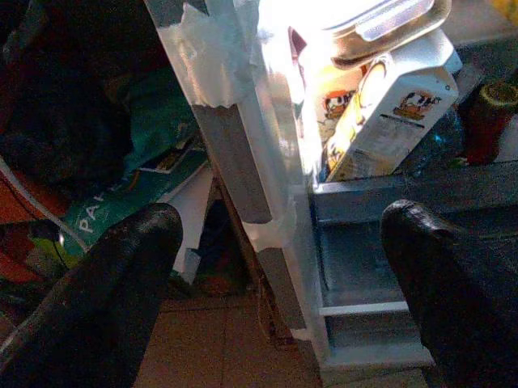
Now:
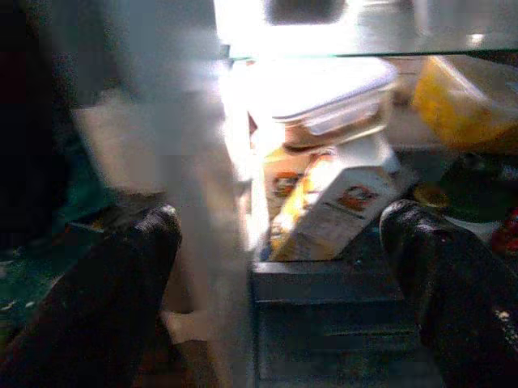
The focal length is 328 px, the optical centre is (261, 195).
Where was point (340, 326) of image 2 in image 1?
hidden
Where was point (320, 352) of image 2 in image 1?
[383, 263]
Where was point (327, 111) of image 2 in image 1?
[380, 13]
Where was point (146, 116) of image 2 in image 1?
[221, 25]
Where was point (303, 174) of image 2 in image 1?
[354, 89]
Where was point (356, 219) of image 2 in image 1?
[415, 128]
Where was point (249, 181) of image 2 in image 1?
[301, 104]
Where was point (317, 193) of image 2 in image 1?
[372, 106]
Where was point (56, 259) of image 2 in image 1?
[133, 200]
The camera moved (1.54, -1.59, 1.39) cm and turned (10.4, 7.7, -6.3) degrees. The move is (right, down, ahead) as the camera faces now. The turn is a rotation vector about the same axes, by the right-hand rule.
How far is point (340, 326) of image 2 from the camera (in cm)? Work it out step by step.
Match in image 1: hidden, so can't triangulate
Estimated depth ≈ 43.9 cm
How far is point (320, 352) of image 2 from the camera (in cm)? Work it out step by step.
Match in image 1: (383, 263)
Lens distortion: small
With the camera's turn undone = (383, 263) rotated by (-10.4, -7.7, 6.3) degrees = (329, 335)
Parallax in y = 335 - 352 = -17 px
Pixels from centre = 335 - 195 = 140 px
Depth = (focal length × move down - pixels from centre × move ahead) / parallax = (328 × (-1.59) - 140 × 1.39) / (-17) = (-521.52 - 194.6) / (-17) = -716.12 / (-17) = 42.1 cm
